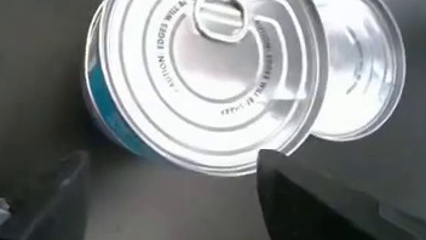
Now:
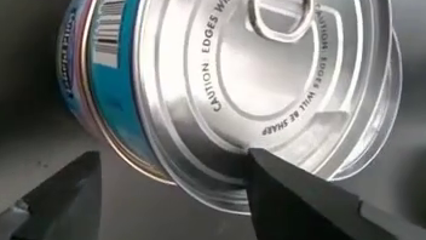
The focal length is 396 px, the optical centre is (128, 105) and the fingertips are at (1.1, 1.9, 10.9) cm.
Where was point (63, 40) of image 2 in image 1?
[82, 83]
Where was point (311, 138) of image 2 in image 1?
[272, 121]
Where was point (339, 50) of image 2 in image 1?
[283, 49]
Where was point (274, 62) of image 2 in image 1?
[222, 57]
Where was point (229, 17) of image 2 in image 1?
[177, 25]
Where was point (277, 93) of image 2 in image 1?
[230, 81]
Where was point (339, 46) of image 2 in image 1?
[282, 47]
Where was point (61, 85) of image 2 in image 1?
[90, 115]
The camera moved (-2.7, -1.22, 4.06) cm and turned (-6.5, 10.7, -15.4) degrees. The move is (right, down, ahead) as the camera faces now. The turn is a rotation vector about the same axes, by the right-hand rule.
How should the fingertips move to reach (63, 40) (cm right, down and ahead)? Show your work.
Match in image 1: (82, 83)
Lens distortion: small
Corrected for the turn = (82, 83) rotated by (6.5, -10.7, 15.4) degrees = (18, 14)
Shift in x = 18 - 63 = -45 px
Pixels from centre = 18 - 128 = -110 px
Depth = (focal length * move right - pixels from centre * move ahead) / shift = (396 * (-2.7) - (-110) * 4.06) / (-45) = (-1069.2 - (-446.6)) / (-45) = -622.6 / (-45) = 13.8 cm
Right of the camera = (x - centre x) * depth / focal length = (63 - 128) * 13.8 / 396 = -2.3 cm
Down from the camera = (y - centre y) * depth / focal length = (40 - 105) * 13.8 / 396 = -2.3 cm
Offset = (right, down, depth) - fingertips = (-2.3, -2.3, 13.8) - (1.1, 1.9, 10.9) = (-3.4, -4.2, 2.9) cm
Between the fingers? no
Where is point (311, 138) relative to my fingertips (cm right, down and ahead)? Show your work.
Match in image 1: (272, 121)
Lens distortion: small
Corrected for the turn = (272, 121) rotated by (6.5, -10.7, 15.4) degrees = (190, 103)
Shift in x = 190 - 311 = -121 px
Pixels from centre = 190 - 128 = 62 px
Depth = (focal length * move right - pixels from centre * move ahead) / shift = (396 * (-2.7) - 62 * 4.06) / (-121) = (-1069.2 - 251.72) / (-121) = -1320.92 / (-121) = 10.9 cm
Right of the camera = (x - centre x) * depth / focal length = (311 - 128) * 10.9 / 396 = 5.0 cm
Down from the camera = (y - centre y) * depth / focal length = (138 - 105) * 10.9 / 396 = 0.9 cm
Offset = (right, down, depth) - fingertips = (5.0, 0.9, 10.9) - (1.1, 1.9, 10.9) = (3.9, -1.0, 0.0) cm
Between the fingers? maybe
